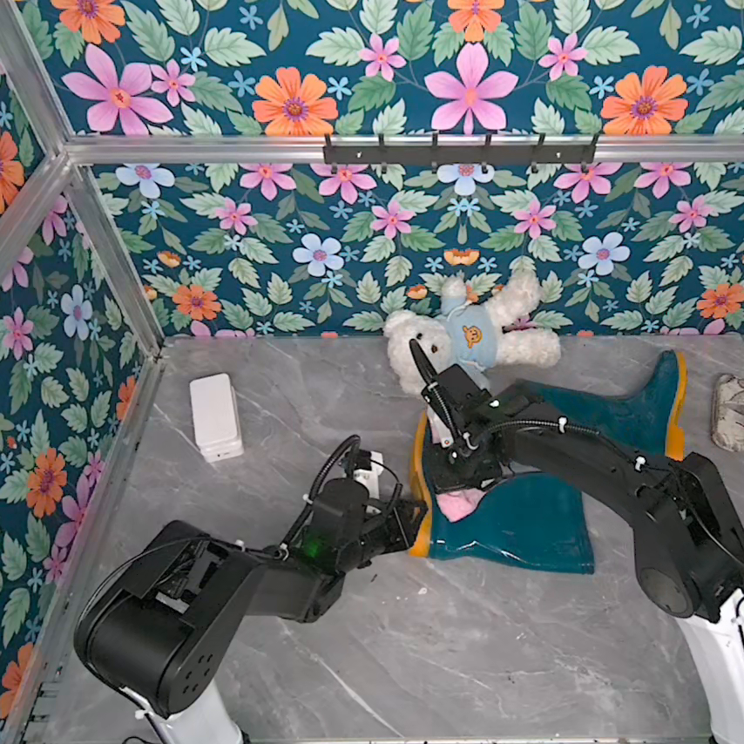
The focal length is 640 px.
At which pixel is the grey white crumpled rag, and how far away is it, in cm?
(732, 407), 107.6 cm
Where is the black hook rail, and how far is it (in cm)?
(488, 152), 93.5 cm
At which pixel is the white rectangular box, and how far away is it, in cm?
(214, 399), 107.5 cm
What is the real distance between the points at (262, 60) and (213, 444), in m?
0.575
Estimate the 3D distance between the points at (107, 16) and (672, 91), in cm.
76.5
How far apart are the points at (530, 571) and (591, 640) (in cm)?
12.5
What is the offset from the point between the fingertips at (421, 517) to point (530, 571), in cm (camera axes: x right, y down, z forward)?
16.0, 7.8, -0.6
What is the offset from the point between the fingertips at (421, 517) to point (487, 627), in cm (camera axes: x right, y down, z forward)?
9.2, 14.2, -5.9
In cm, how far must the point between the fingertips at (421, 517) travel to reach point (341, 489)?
20.4
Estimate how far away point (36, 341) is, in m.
0.925
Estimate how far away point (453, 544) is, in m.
0.912
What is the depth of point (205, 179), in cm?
100.4
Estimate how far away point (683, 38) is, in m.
0.845
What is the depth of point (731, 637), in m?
0.599
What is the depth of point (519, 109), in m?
0.919
